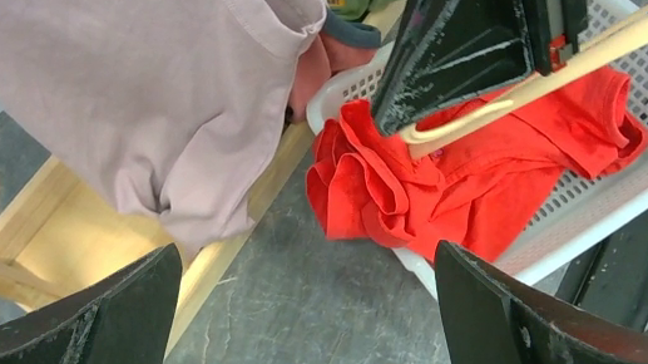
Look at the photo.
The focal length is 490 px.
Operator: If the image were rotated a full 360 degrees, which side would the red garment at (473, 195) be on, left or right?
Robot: Right
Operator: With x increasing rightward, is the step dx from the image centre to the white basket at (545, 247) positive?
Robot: Yes
